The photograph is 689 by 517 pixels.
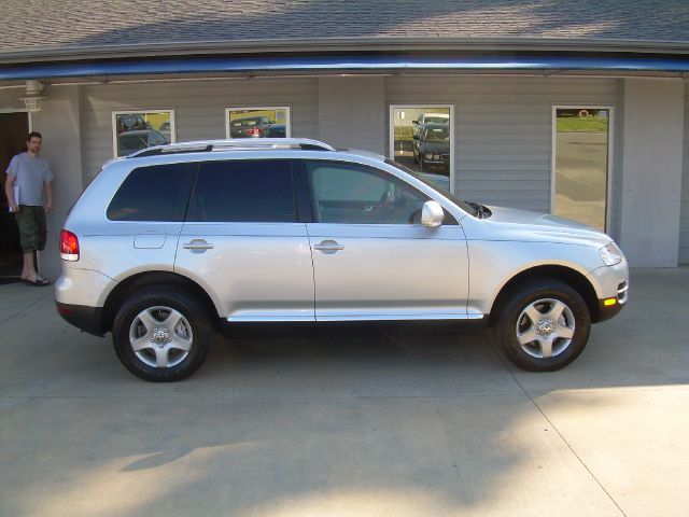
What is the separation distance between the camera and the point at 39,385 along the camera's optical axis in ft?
20.3

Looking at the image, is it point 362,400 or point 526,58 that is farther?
point 526,58

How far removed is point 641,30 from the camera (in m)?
9.12

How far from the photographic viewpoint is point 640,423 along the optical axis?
5.19m

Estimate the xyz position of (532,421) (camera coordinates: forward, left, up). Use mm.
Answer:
(5246, -1271, -1104)

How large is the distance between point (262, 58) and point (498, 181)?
3607mm

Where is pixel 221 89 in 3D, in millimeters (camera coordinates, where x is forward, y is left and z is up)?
(10188, 1620, 2214)

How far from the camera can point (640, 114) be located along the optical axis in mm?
10008

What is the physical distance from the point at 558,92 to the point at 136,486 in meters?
7.83

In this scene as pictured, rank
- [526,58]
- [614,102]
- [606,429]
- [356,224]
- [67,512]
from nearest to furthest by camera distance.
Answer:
[67,512]
[606,429]
[356,224]
[526,58]
[614,102]

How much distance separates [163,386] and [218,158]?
6.06 ft

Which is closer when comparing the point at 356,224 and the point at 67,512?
the point at 67,512

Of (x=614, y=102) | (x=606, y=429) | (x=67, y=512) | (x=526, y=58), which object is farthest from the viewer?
(x=614, y=102)

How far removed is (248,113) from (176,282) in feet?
15.5

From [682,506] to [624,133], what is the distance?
6.88 meters

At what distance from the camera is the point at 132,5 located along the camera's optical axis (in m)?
10.9

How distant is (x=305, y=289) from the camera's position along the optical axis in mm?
5965

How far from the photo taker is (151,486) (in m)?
4.43

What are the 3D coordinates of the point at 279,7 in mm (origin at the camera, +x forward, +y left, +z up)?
(10352, 870, 3357)

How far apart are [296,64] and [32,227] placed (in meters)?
3.94

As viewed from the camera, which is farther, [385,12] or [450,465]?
[385,12]

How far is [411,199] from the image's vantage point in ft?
20.0

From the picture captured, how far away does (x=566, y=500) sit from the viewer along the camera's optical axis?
13.8 ft
